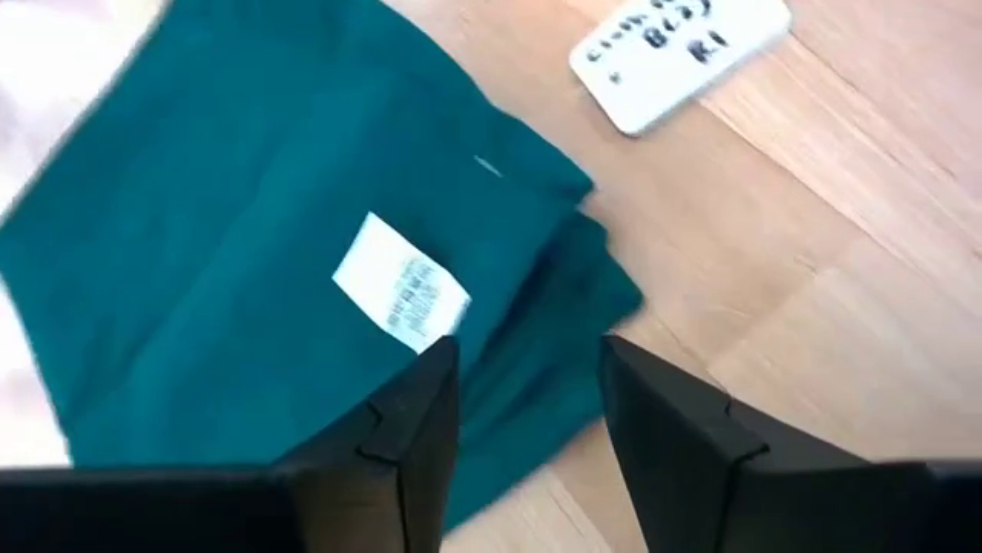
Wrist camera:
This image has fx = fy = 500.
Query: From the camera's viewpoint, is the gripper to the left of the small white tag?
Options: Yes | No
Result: No
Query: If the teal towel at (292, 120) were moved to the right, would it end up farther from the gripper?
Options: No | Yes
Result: No
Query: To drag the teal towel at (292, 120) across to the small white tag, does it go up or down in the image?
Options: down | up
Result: down
